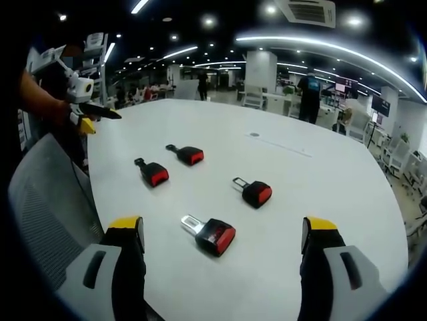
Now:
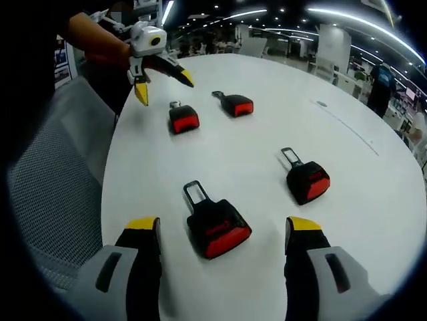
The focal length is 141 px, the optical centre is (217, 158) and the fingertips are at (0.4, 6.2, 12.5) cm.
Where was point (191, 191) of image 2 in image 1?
[186, 222]
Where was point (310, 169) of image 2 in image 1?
[256, 186]
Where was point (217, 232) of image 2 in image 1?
[217, 235]
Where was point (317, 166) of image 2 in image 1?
[259, 182]
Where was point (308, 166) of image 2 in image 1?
[254, 185]
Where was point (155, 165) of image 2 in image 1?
[148, 212]
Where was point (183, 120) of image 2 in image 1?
[157, 176]
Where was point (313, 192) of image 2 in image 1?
[262, 199]
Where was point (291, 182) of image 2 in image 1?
[246, 197]
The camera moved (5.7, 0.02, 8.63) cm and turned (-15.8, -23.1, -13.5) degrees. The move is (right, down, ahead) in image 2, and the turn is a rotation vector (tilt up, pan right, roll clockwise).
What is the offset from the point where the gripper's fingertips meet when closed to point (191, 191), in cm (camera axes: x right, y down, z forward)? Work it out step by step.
Same point in image 1: (186, 222)
Lens distortion: too large to triangulate
Estimated depth ≈ 17.5 cm
Right of the camera ≈ -3.4 cm
Down from the camera ≈ 4.3 cm
Offset = (right, down, depth) - fingertips = (-3.4, 4.3, 17.5) - (0.4, 6.2, 12.5) = (-3.8, -1.9, 5.0) cm
Between the fingers? no
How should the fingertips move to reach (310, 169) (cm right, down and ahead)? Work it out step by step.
Same point in image 1: (256, 186)
Lens distortion: too large to triangulate
Estimated depth ≈ 15.5 cm
Right of the camera ≈ 12.1 cm
Down from the camera ≈ 1.5 cm
Offset = (right, down, depth) - fingertips = (12.1, 1.5, 15.5) - (0.4, 6.2, 12.5) = (11.7, -4.7, 3.0) cm
Between the fingers? no
